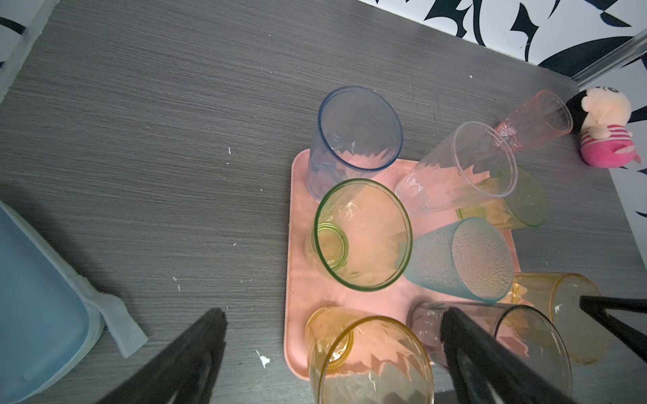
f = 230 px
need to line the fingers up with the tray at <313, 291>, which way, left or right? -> left
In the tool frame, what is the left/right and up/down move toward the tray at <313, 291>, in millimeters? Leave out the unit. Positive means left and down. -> 21, 145
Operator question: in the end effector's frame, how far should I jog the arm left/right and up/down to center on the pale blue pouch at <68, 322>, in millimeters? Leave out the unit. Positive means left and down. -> 225, 93
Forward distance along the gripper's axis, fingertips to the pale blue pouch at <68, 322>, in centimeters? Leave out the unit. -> 6.9
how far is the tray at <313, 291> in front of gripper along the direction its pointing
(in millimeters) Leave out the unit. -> 143
